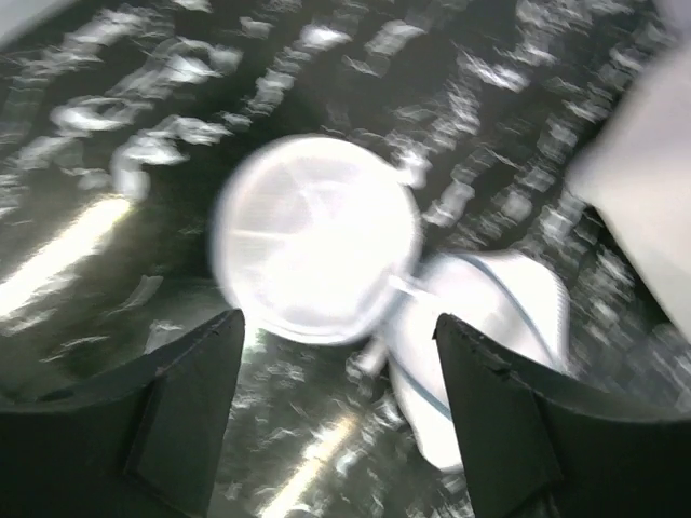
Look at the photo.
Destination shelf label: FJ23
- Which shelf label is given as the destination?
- The destination shelf label is FJ23.
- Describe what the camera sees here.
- Two black gripper fingers reach in from the bottom of a slightly blurry view. Beyond them are a round, whitish, translucent object and a white piece with a grayish-blue strip along it, both on a dark, glossy, patterned surface. Part of another pale object shows at the right edge, and bright streaks of light reflect off the surface.
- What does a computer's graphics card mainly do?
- It mainly processes and produces the images shown on the screen.
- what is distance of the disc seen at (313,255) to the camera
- The camera sees the disc seen at (313,255) at a depth of 32.4 centimeters.
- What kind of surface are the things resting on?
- A dark, shiny surface with pale speckled streaks
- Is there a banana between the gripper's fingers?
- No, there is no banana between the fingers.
